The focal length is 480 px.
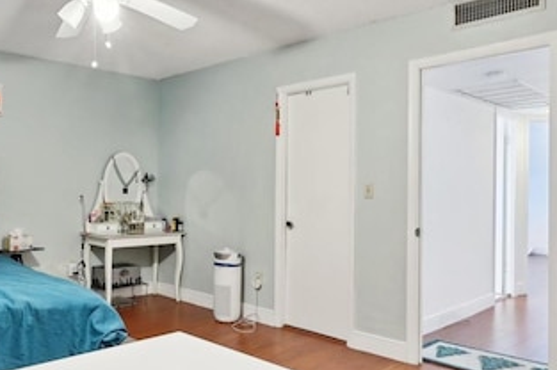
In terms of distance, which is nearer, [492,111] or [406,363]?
[406,363]

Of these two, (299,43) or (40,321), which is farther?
(299,43)

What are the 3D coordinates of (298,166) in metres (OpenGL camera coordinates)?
(0.12, 0.16, -4.30)

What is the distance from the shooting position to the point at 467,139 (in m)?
5.02

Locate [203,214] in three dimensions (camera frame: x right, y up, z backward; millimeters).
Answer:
(-800, -303, -4911)

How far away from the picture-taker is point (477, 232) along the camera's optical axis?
516cm

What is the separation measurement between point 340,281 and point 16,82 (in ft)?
10.9

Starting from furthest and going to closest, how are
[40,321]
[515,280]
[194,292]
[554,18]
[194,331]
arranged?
[515,280] > [194,292] > [194,331] > [554,18] > [40,321]

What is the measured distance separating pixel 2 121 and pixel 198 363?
11.4 ft

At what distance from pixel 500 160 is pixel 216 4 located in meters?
3.86

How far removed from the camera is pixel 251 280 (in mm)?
4502

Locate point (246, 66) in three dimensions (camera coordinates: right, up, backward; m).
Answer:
(-0.34, 1.10, -4.58)

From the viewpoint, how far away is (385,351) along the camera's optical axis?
12.1 feet

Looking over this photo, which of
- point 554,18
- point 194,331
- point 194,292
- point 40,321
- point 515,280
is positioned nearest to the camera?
point 40,321

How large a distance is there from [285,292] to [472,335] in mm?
1536

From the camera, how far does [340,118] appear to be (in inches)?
160

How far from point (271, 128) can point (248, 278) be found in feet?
4.57

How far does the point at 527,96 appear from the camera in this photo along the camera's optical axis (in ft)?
17.3

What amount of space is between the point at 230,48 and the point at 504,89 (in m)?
2.48

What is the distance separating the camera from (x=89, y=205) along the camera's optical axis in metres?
4.66

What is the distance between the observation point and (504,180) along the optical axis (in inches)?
232

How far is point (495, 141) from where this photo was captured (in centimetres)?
558
